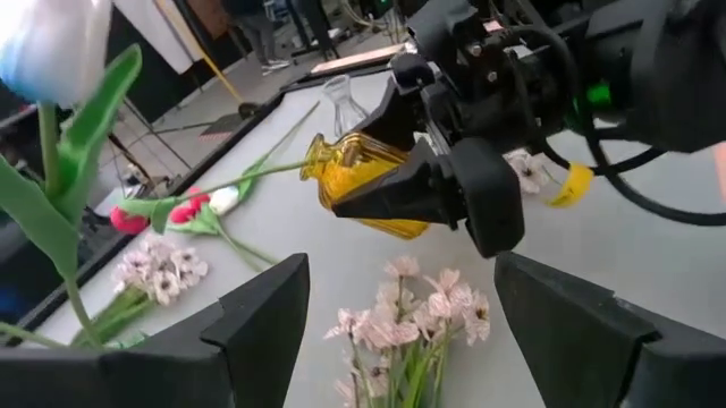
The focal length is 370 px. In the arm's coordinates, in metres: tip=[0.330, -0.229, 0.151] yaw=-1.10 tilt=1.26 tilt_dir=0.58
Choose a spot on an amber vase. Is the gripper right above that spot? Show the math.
Amber vase: at (361, 179)
Where the gripper would land: below the image
Offset right in the image: about -0.030 m
Offset up in the image: about 0.126 m
Image right, in the arm's axes = (cos(yaw), sin(yaw)) = (cos(-1.10), sin(-1.10)) = (0.454, -0.891)
Image up, in the arm's axes = (-sin(yaw), cos(yaw)) = (0.891, 0.454)
Move = offset right * image right + offset up * image up = -0.030 * (0.454, -0.891) + 0.126 * (0.891, 0.454) = (0.099, 0.084) m
Target = tip + move = (0.330, -0.229) + (0.099, 0.084) = (0.429, -0.145) m
Distance to move = sqrt(0.099^2 + 0.084^2) = 0.130 m
Lined up (within 0.02 m)? 0.130 >= 0.02, so no
